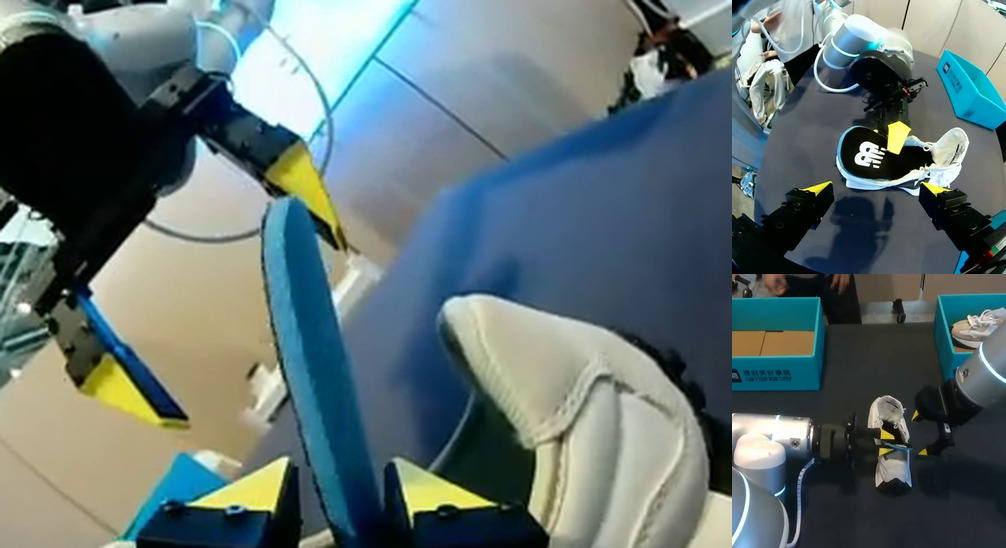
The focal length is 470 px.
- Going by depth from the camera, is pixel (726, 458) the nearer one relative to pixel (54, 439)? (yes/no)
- Yes.
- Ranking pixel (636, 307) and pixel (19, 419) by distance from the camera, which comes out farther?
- Pixel (19, 419).
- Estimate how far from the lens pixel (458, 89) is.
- 2.08m.
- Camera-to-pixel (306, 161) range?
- 0.16m.
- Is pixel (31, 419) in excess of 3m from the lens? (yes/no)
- No.
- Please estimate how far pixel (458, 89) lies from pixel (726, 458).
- 2.19m.
